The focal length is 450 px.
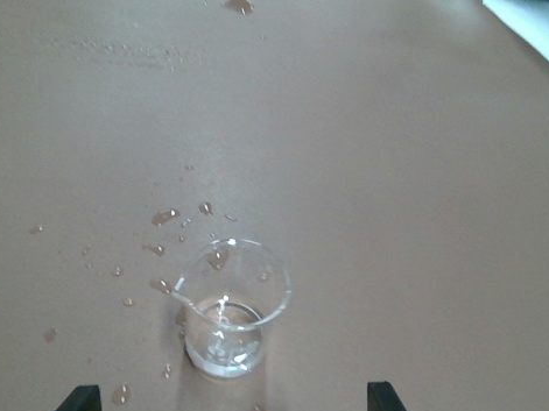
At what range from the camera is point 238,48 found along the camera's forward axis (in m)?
0.479

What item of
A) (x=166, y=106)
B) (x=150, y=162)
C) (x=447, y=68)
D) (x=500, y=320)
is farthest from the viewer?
(x=447, y=68)

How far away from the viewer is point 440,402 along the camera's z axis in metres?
0.245

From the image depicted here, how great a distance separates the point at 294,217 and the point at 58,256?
0.156 meters

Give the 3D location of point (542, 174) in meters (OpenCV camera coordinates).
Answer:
(0.239, -0.028, 0.406)

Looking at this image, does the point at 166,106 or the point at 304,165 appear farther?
the point at 166,106

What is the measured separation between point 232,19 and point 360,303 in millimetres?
381

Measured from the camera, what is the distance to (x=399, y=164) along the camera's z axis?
38.3cm

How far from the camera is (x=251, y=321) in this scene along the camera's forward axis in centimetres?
26.0

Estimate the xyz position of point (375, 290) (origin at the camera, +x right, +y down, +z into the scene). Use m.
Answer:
(0.065, 0.055, 0.290)

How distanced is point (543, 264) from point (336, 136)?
0.189 meters

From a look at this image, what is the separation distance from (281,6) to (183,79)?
0.216 meters

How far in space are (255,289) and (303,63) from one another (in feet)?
0.941

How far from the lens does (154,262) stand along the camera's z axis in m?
0.278

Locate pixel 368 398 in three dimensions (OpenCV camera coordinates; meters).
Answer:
(0.030, 0.063, 0.143)

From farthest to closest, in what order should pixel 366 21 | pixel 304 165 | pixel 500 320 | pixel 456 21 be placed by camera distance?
pixel 456 21
pixel 366 21
pixel 304 165
pixel 500 320

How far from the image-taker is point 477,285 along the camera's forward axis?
306mm

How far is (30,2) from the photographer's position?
1.581ft

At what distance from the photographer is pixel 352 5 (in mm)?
602

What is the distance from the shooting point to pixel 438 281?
303mm

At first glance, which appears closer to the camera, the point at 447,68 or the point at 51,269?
the point at 51,269

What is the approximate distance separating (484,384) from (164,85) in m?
0.343

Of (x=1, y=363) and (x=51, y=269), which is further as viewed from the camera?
(x=51, y=269)
